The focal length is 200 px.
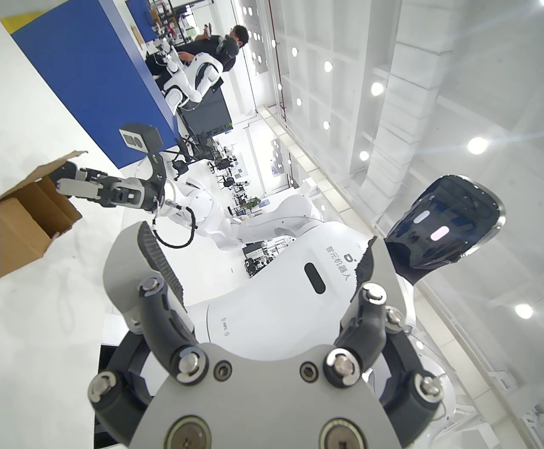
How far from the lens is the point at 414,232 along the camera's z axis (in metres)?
0.460

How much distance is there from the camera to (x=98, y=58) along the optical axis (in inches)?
27.50

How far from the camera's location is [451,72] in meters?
2.516

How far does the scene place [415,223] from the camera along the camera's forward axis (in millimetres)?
457

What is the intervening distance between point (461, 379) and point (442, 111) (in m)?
4.625

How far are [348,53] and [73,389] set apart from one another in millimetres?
5578

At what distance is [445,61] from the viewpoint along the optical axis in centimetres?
249.8

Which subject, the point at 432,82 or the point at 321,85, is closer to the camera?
the point at 432,82

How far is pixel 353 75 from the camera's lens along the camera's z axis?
4.003 m

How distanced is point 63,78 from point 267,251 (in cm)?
630.8

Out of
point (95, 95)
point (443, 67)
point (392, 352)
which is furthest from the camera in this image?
point (443, 67)

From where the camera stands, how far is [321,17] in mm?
4154

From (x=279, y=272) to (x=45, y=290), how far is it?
41.7 centimetres

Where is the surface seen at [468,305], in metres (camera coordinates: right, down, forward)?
(3.591, 1.315, 3.322)

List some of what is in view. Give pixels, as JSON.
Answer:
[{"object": "carton", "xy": [29, 225]}]

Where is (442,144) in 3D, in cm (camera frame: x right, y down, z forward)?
(287.1, -138.8, 311.3)

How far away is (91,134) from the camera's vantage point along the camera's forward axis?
0.878 m
